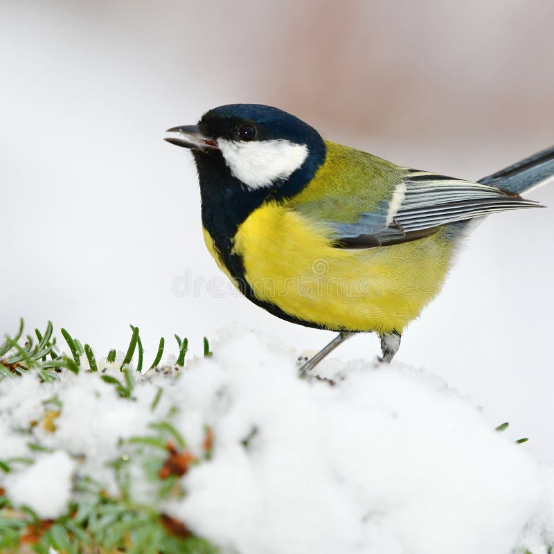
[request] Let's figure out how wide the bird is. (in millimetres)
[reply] 65
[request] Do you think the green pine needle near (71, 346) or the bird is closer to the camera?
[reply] green pine needle
